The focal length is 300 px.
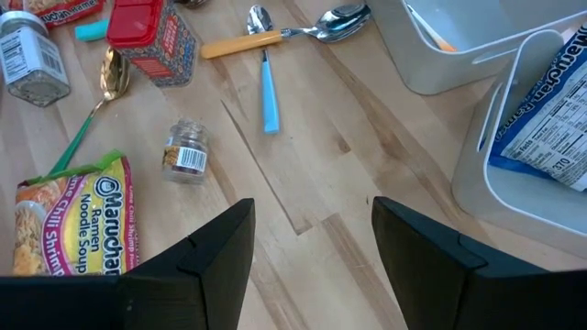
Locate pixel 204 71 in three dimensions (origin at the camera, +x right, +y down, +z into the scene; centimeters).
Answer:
(-10.0, -10.5, 34.1)

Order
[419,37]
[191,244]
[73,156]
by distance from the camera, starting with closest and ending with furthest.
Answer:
[191,244]
[419,37]
[73,156]

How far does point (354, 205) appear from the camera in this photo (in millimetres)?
279

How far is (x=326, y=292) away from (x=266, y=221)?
8.3 centimetres

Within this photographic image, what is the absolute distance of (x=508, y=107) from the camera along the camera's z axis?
26.4cm

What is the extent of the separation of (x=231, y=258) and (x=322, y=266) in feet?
0.68

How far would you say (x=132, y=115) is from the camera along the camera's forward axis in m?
0.34

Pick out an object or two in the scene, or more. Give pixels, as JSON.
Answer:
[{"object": "small glass jar", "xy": [184, 155]}]

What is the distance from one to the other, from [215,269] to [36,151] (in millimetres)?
396

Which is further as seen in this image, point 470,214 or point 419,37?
point 470,214

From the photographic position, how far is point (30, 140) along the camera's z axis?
1.141ft

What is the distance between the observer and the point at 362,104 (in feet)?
1.00

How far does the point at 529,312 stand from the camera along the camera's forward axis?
45 millimetres

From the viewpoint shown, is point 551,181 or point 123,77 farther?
point 123,77

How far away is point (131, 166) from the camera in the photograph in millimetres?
321

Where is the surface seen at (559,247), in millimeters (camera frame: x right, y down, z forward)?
(212, 66, 235)

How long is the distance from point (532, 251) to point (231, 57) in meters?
0.35

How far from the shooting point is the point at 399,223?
0.09 metres
